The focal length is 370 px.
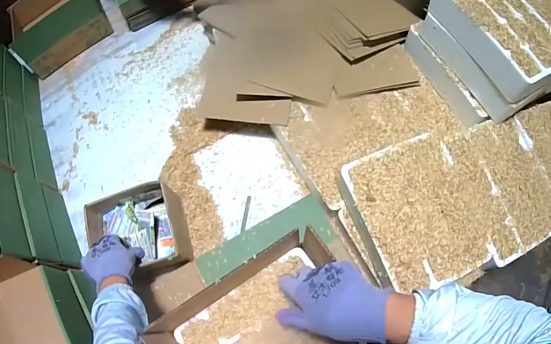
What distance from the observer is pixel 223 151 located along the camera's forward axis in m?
0.77

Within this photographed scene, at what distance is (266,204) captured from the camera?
717 mm

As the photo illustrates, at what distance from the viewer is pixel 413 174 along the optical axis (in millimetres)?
570

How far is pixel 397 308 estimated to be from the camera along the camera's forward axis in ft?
1.11

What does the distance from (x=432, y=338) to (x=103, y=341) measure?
0.38m

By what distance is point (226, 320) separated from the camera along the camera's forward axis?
20.08 inches

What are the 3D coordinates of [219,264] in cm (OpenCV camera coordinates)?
(-9.9, 16.2, 62.1)

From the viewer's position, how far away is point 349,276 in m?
0.38

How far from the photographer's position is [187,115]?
31.51 inches

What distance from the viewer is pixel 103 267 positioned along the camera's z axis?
0.50m

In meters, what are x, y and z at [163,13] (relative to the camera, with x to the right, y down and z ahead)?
(-0.305, -0.451, 0.920)

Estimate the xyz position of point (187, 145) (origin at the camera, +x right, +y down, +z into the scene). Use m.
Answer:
(-0.187, -0.060, 0.769)

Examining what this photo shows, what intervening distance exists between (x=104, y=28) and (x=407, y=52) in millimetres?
790

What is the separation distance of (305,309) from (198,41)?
2.417 feet

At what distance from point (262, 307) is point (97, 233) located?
34.2 centimetres

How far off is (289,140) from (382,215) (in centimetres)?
22.5

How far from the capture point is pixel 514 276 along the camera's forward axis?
140.0 cm

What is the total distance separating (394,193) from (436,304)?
0.829 feet
